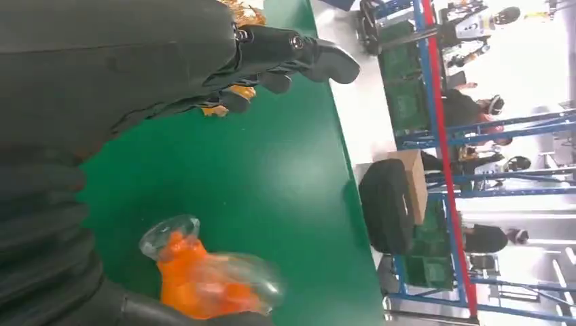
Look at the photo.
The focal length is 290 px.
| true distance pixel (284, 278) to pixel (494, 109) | 118.9 inches |
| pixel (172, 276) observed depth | 11.4 inches |
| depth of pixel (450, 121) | 103.4 inches |
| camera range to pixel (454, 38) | 118.5 inches |
